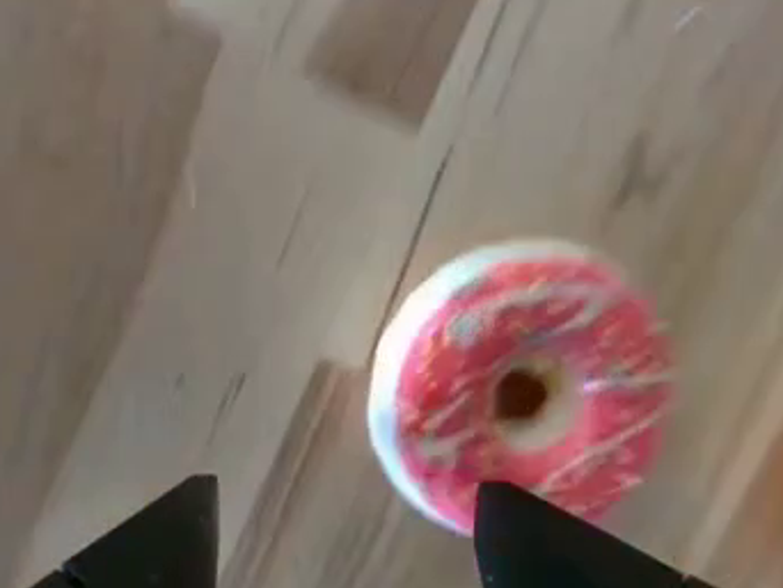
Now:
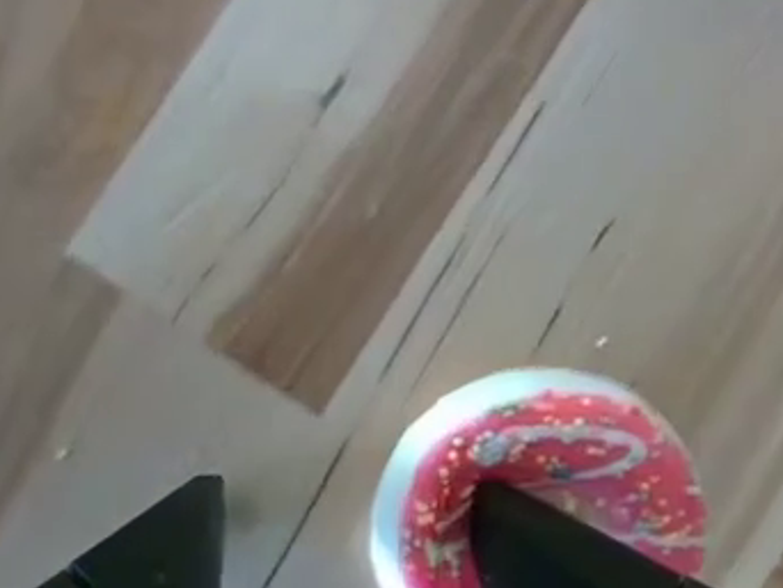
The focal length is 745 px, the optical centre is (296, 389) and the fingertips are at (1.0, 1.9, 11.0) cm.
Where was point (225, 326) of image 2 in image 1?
[326, 45]
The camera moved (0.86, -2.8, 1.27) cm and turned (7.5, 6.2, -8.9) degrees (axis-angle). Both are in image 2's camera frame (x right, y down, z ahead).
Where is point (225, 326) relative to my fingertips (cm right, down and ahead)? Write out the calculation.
In image 1: (326, 45)
Lens distortion: small
Corrected for the turn = (326, 45) rotated by (-7.5, -6.2, 8.9) degrees = (289, 160)
Shift in y = 160 - 326 = -166 px
Pixels from centre = 160 - 389 = -229 px
Depth = (focal length * move down - pixels from centre * move ahead) / shift = (745 * (-2.8) - (-229) * 1.27) / (-166) = (-2086 - (-290.83)) / (-166) = -1795.17 / (-166) = 10.8 cm
Right of the camera = (x - centre x) * depth / focal length = (225 - 296) * 10.8 / 745 = -1.0 cm
Down from the camera = (y - centre y) * depth / focal length = (326 - 389) * 10.8 / 745 = -0.9 cm
From the fingertips = (right, down, depth) - fingertips = (-1.0, -0.9, 10.8) - (1.0, 1.9, 11.0) = (-2.0, -2.8, -0.2) cm
Between the fingers? no
